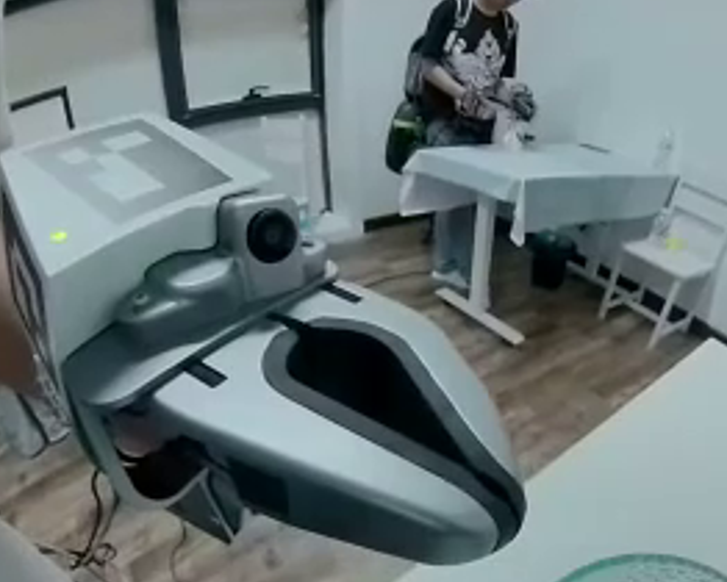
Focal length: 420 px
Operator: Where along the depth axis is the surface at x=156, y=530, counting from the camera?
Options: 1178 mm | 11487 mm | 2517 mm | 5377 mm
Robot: 1178 mm
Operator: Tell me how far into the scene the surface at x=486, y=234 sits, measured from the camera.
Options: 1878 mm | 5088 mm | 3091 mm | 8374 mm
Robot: 1878 mm
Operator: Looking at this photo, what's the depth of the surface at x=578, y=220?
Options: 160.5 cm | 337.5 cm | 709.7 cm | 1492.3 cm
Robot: 160.5 cm
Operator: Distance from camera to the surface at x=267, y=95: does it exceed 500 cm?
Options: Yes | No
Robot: No
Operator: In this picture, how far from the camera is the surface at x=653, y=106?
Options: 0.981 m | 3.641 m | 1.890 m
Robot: 1.890 m
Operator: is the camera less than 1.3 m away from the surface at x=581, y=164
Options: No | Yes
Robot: No
